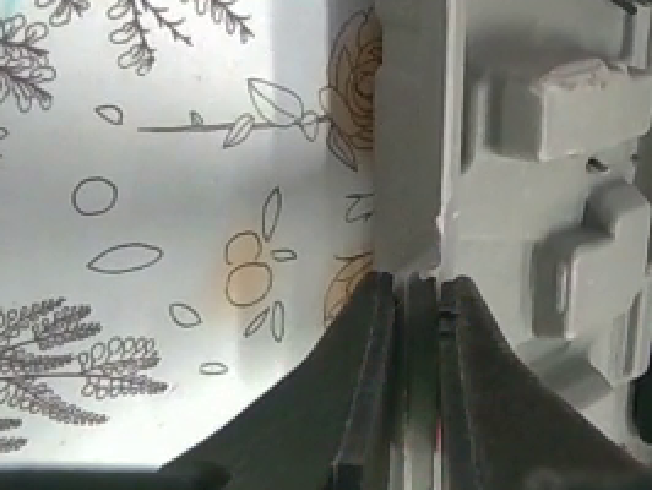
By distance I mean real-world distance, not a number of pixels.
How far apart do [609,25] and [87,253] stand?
11.3 centimetres

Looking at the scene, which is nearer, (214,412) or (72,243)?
(72,243)

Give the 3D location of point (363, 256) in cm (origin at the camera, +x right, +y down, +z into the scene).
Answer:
(0.7, 0.2, 17.3)

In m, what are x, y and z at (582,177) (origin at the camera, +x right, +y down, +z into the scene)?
(0.052, -0.014, 0.190)

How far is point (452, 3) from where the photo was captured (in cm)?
13.6

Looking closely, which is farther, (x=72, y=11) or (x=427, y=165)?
(x=427, y=165)

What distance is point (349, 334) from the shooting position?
0.117m

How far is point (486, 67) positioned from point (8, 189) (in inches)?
3.21

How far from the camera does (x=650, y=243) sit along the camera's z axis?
0.672 feet

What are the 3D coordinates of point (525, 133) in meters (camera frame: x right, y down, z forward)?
(0.034, -0.019, 0.160)

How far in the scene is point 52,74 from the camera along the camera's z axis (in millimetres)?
128

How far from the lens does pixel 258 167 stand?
6.00 inches

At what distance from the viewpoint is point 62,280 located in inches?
5.44

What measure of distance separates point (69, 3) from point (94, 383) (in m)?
0.056

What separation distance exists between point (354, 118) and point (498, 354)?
6.5cm

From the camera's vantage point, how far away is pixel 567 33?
180 millimetres

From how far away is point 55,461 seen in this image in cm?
14.7

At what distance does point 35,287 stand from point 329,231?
51mm

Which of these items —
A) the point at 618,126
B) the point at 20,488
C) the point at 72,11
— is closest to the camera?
the point at 20,488

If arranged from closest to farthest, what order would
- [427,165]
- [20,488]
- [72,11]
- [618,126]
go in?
[20,488], [72,11], [427,165], [618,126]

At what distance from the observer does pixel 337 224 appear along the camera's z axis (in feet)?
0.546

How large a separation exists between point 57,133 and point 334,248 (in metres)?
0.055

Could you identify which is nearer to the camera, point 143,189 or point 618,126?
point 143,189
